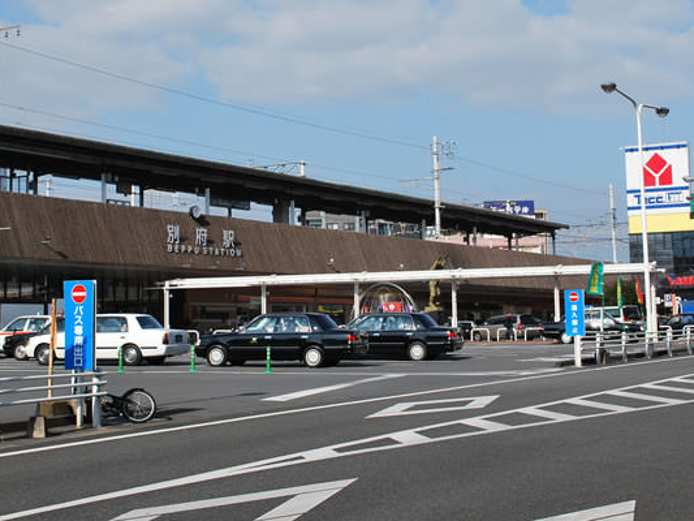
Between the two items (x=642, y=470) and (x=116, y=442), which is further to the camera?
(x=116, y=442)

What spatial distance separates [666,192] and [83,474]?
31.7m

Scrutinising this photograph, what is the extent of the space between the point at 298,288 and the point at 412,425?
4150 cm

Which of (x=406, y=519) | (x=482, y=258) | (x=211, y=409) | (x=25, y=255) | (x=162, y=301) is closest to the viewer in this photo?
(x=406, y=519)

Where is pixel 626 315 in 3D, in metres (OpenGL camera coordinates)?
(18.91, -3.74, -58.50)

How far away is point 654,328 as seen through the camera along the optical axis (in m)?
35.1

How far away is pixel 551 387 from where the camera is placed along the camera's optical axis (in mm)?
18447

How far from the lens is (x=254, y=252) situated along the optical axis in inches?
1970

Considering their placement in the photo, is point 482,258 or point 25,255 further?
point 482,258

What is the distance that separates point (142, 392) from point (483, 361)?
1807cm

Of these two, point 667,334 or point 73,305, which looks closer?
point 73,305

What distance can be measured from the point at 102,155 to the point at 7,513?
130ft

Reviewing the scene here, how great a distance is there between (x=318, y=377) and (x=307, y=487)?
565 inches

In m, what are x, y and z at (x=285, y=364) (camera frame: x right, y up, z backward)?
(-2.05, -3.47, -28.81)

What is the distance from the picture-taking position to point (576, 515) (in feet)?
22.3

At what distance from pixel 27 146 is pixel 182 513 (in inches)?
1513

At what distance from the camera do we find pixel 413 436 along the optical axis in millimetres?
11218

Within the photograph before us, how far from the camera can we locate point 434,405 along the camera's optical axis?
15034mm

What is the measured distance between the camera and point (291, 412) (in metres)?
14.5

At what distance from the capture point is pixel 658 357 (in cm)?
3048

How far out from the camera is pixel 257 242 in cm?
5033

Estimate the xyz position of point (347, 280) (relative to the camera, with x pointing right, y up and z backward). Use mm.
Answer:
(-3, -1078, -45975)

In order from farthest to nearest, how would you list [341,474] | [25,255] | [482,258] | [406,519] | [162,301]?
[482,258]
[162,301]
[25,255]
[341,474]
[406,519]
